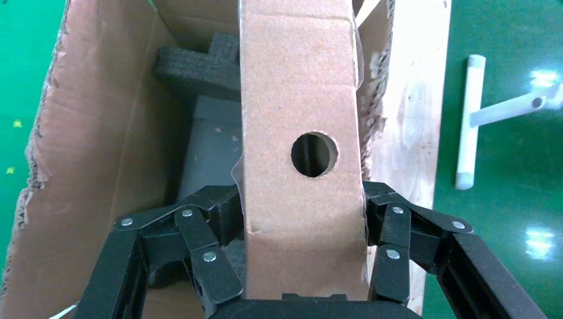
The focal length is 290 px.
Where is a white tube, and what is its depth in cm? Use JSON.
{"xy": [475, 62], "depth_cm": 109.0}
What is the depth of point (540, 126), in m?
1.154
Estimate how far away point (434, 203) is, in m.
1.118
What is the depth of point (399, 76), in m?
1.060
